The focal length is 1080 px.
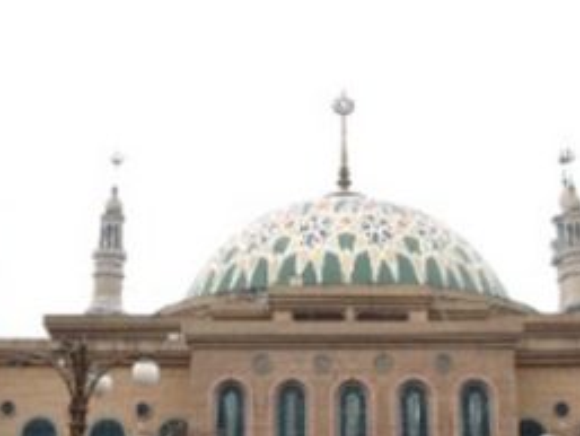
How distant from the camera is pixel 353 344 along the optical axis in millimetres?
49243

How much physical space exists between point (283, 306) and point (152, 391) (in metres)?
7.80

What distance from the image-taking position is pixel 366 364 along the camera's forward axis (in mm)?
49028

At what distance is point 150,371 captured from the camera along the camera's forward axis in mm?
15569

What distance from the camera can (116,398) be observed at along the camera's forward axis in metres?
51.4

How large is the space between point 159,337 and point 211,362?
873cm

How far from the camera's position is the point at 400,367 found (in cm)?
4898

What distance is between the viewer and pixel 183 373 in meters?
51.8

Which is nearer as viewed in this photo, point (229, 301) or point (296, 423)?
point (296, 423)

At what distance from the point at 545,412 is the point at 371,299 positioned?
1032 cm

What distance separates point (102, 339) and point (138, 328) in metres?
1.97

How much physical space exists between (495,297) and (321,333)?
17.1m

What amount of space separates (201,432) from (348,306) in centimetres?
1091

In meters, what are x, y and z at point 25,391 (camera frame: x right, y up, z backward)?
(-12.47, -8.19, -51.77)

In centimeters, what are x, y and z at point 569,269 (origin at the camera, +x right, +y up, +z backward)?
(1754, -324, -6776)

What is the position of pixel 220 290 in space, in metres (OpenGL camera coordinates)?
(-4.02, -4.14, -62.65)

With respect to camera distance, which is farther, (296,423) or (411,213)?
(411,213)

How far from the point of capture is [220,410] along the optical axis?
161 ft

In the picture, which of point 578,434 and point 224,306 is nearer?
point 578,434

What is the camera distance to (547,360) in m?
51.5

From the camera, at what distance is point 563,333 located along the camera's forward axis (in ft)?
186
